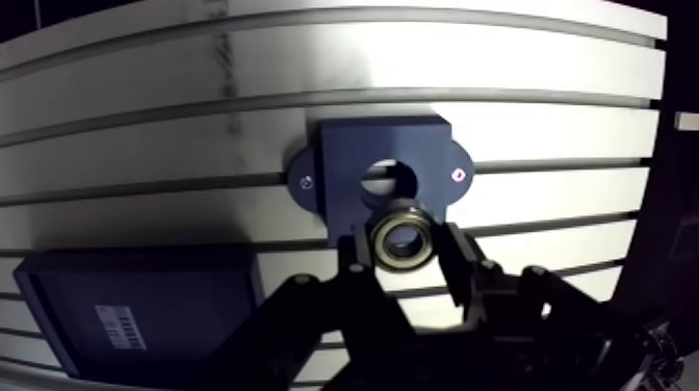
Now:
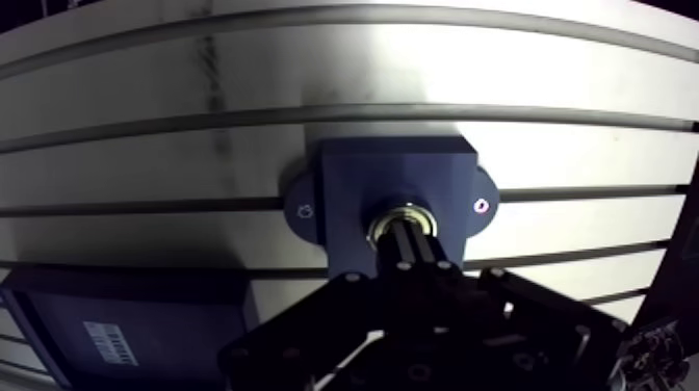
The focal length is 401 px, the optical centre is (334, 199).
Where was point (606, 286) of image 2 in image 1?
[582, 256]
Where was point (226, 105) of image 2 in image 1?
[238, 92]
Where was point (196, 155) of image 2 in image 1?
[210, 137]
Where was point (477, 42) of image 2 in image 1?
[448, 35]
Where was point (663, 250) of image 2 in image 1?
[633, 221]
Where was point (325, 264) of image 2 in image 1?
[324, 235]
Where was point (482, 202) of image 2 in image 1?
[459, 171]
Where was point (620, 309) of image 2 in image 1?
[597, 281]
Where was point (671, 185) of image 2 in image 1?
[635, 158]
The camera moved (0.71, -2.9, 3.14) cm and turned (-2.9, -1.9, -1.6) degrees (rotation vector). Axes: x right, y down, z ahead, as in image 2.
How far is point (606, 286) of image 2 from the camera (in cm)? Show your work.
In image 1: (582, 256)
Lens distortion: too large to triangulate
Depth by eye ≈ 25.7 cm
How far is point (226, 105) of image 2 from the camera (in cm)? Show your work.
In image 1: (238, 92)
Lens distortion: small
With the camera's turn undone = (238, 92) rotated by (2.9, 1.9, 1.6) degrees = (254, 68)
Shift in y = 68 − 105 = -37 px
Pixels from centre = 68 − 199 = -131 px
Depth = (focal length × move down − pixels from centre × move ahead) ÷ shift = (401 × (-2.9) − (-131) × 3.14) ÷ (-37) = (-1162.9 − (-411.34)) ÷ (-37) = -751.56 ÷ (-37) = 20.3 cm
